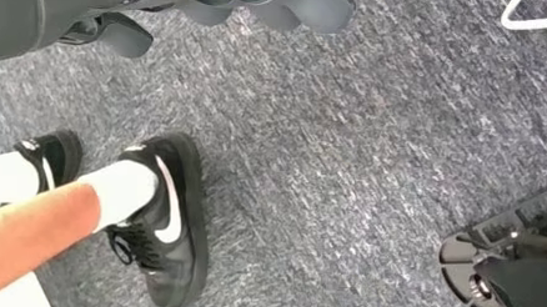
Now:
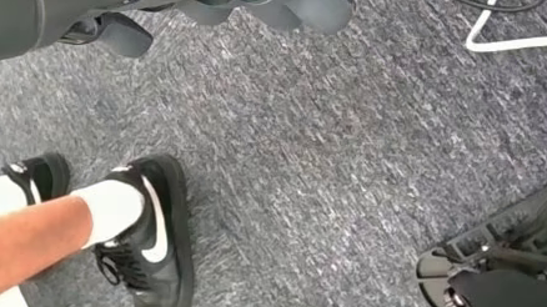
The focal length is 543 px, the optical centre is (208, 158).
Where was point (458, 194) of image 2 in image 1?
[486, 178]
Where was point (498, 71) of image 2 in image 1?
[534, 51]
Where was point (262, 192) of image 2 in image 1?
[280, 173]
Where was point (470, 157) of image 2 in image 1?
[499, 140]
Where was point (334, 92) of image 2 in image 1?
[357, 71]
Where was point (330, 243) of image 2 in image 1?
[349, 226]
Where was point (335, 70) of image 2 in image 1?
[359, 48]
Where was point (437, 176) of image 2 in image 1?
[464, 159]
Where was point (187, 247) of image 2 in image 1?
[202, 228]
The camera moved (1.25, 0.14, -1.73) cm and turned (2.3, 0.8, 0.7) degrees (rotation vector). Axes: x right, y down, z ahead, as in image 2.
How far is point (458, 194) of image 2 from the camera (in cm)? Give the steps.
Same point in image 1: (486, 178)
Lens distortion: small
Corrected for the turn = (486, 178) rotated by (-2.3, -0.8, -0.7) degrees = (477, 196)
Shift in x = 477 - 458 = 19 px
Pixels from centre = 477 - 208 = 269 px
Depth = (focal length * move right - pixels from centre * move ahead) / shift = (543 * 1.25 - 269 * (-1.73)) / 19 = (678.75 - (-465.37)) / 19 = 1144.12 / 19 = 60.2 cm
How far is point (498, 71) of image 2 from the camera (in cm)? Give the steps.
Same point in image 1: (534, 51)
Lens distortion: small
Corrected for the turn = (534, 51) rotated by (-2.3, -0.8, -0.7) degrees = (520, 70)
Shift in x = 520 - 498 = 22 px
Pixels from centre = 520 - 208 = 312 px
Depth = (focal length * move right - pixels from centre * move ahead) / shift = (543 * 1.25 - 312 * (-1.73)) / 22 = (678.75 - (-539.76)) / 22 = 1218.51 / 22 = 55.4 cm
